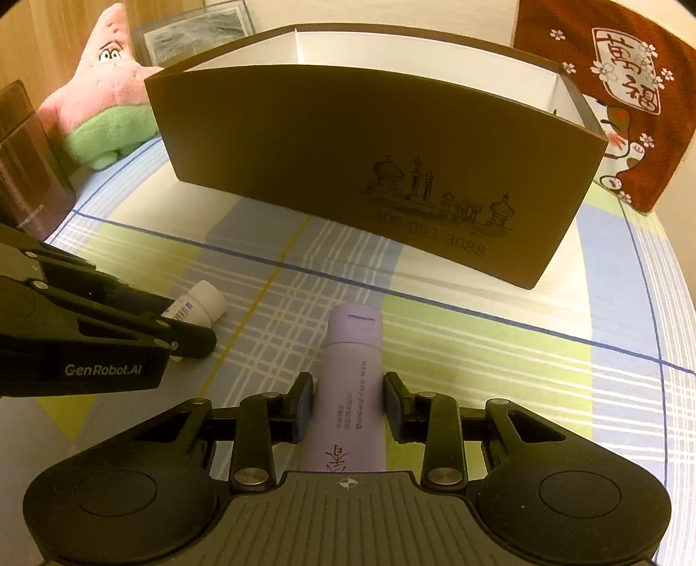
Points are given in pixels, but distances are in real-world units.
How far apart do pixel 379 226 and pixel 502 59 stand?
0.851 feet

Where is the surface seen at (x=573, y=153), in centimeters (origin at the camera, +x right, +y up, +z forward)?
(10.8, 6.4, 12.4)

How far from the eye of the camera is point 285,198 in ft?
0.82

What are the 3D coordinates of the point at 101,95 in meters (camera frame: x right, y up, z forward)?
(-0.297, 0.235, 0.269)

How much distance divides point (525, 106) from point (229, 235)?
0.22 metres

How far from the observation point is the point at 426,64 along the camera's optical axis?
32.1 cm

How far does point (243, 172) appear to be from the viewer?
24.9cm

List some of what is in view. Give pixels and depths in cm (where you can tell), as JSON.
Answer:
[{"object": "dark cylindrical container", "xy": [27, 169]}, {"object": "purple tube", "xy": [351, 385], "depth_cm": 12.3}, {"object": "brown cardboard box", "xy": [349, 142], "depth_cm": 18.5}]

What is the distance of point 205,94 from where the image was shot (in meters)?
0.20

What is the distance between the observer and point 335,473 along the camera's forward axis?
5.7cm

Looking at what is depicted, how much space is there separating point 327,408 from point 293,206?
179 millimetres

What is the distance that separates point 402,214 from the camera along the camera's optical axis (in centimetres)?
21.0

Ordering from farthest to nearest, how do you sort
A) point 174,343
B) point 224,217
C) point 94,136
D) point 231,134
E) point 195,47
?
point 195,47, point 94,136, point 224,217, point 231,134, point 174,343

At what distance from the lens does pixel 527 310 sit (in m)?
0.19

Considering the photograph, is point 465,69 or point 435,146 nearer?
point 435,146

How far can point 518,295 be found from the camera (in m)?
0.20

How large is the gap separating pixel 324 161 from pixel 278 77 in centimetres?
6.4

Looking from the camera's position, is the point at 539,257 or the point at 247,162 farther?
the point at 247,162
